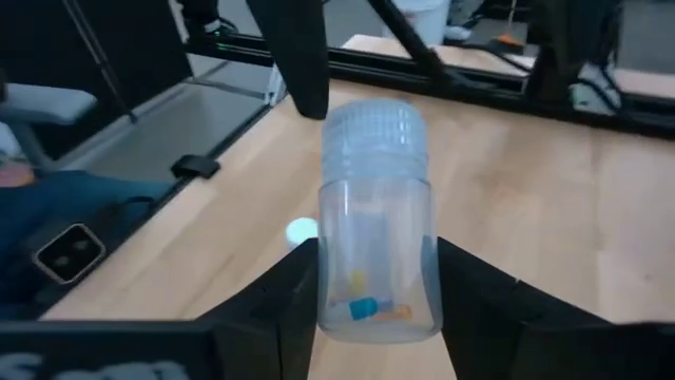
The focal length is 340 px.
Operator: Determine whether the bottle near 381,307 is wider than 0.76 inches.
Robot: Yes
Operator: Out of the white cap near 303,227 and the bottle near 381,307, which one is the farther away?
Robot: The white cap
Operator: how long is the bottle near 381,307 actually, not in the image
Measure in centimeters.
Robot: 6.6 centimeters
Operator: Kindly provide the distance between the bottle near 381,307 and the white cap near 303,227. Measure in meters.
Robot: 0.185 meters
